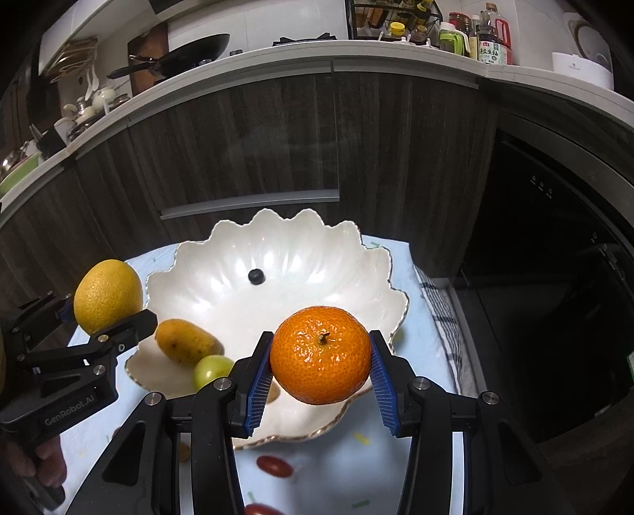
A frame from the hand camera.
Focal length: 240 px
Give an estimate of the distance between the surface at 416,278 and the surface at 117,228. Measure in m.
Answer:
Roughly 1.007 meters.
Give me the range from the camera to the surface at 415,81. Measure in m.
Answer:
The depth is 0.389 meters.
Between the surface at 523,279 and the surface at 226,313, which is nearer the lens?
Answer:
Closer: the surface at 226,313
